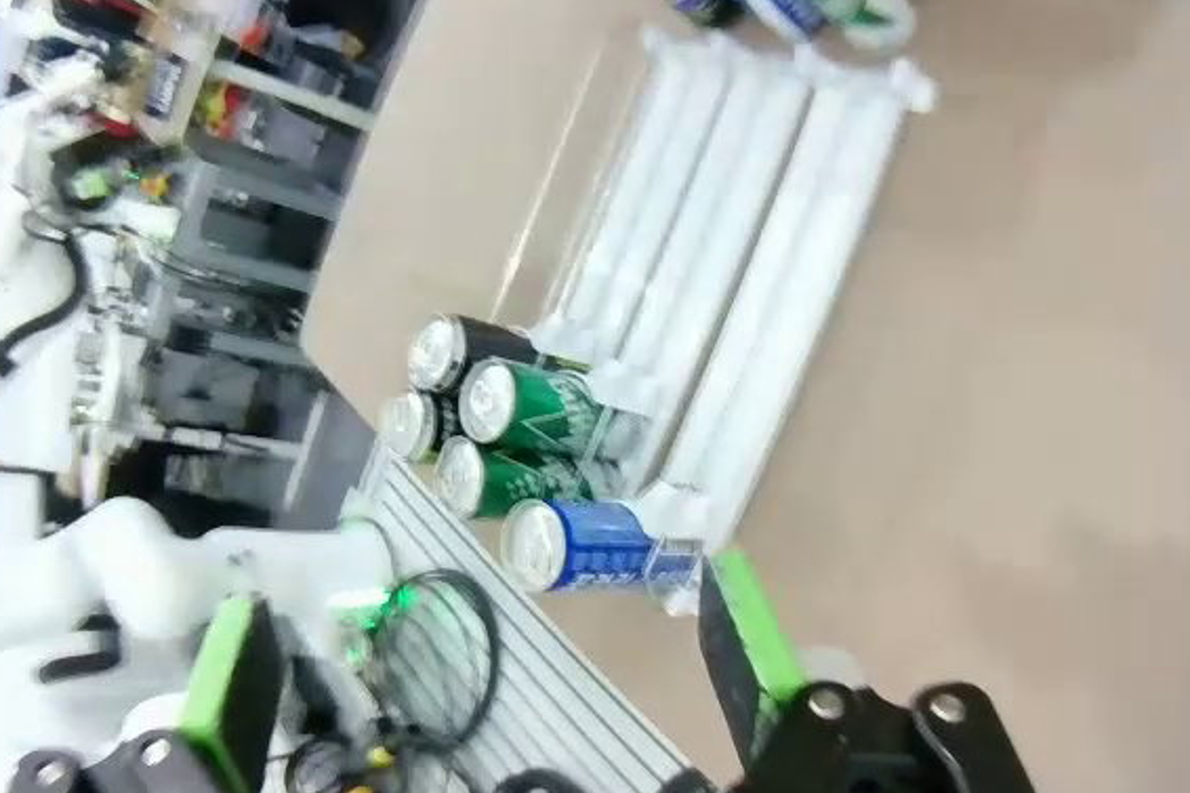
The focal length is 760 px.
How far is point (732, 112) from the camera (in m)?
0.533
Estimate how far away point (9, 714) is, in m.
2.351
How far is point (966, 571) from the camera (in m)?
0.373
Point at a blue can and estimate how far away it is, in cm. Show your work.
Position in the image: (558, 543)
Edge pixels: (600, 501), (600, 585)
Span in pixels = 585 - 501 = 84 px
Real span ~ 4.9 cm
Depth = focal length * real span / span in pixels = 760 * 4.9 / 84 = 44.3 cm
